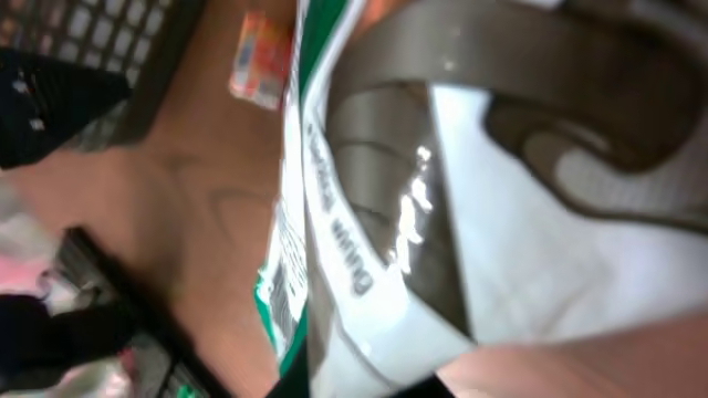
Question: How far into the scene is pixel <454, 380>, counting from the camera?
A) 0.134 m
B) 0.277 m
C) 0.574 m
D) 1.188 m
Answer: B

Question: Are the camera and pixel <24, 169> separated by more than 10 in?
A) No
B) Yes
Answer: B

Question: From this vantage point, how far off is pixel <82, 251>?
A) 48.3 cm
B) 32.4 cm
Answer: A

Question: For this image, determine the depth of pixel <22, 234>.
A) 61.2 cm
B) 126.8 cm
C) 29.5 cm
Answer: A

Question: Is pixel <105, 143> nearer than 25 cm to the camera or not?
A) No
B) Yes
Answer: A

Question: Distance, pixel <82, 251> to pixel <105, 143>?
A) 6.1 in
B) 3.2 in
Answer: A

